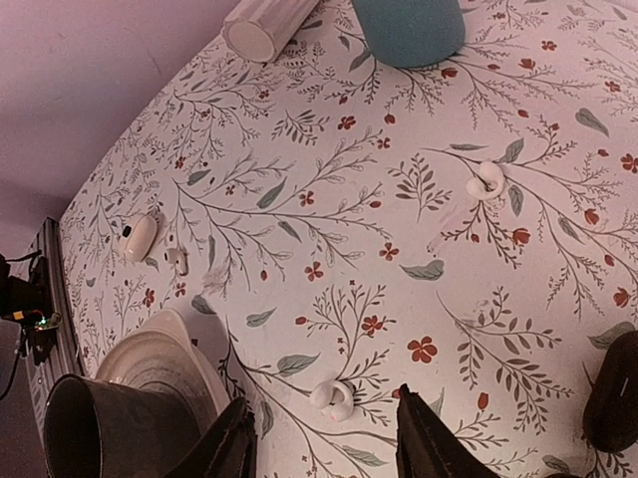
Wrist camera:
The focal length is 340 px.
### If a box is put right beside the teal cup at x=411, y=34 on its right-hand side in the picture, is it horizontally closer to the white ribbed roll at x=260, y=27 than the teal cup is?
no

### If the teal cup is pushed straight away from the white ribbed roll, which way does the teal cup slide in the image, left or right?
right

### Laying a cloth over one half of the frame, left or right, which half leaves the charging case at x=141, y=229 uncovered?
right

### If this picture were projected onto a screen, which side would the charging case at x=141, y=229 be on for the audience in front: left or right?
left

